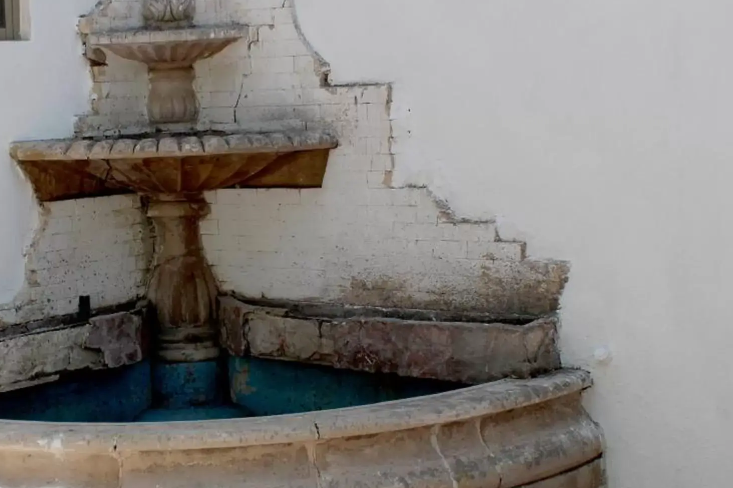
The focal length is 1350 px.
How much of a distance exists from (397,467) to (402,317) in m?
1.21

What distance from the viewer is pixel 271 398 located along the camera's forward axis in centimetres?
609

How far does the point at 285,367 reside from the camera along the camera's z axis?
19.9 feet

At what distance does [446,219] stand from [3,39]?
78.9 inches

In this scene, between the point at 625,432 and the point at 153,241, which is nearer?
the point at 625,432

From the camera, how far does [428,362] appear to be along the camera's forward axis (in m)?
5.58

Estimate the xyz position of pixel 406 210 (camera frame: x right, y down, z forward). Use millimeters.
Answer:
(166, -139, 5702)

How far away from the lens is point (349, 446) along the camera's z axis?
457cm

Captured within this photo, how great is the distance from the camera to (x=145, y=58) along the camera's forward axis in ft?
19.3

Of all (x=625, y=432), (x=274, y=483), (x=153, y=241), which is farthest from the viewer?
(x=153, y=241)

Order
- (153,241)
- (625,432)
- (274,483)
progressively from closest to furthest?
(274,483) → (625,432) → (153,241)

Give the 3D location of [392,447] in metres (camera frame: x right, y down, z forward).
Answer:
(0.09, 0.69, 4.65)

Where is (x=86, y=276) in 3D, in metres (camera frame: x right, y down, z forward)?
(-1.24, 0.14, 5.96)

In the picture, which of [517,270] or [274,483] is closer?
[274,483]

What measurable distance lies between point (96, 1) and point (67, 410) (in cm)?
180

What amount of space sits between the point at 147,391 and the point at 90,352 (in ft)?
1.40

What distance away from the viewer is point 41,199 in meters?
5.70

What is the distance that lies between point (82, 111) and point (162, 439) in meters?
2.02

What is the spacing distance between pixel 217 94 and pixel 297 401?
4.71 feet

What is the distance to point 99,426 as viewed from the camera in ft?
14.5

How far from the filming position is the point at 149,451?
4.38 m

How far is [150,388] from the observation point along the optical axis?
620 centimetres
